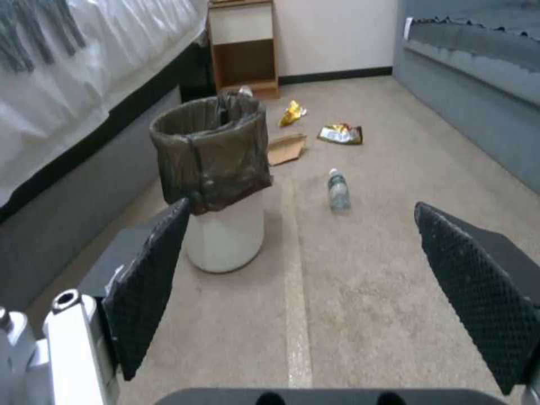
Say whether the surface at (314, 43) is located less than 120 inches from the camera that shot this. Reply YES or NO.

YES

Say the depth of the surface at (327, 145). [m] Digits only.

1.085

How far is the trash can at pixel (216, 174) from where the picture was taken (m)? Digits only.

0.510

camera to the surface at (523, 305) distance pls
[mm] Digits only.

70

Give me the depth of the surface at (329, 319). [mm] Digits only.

504

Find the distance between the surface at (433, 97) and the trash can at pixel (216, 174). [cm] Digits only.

118.7

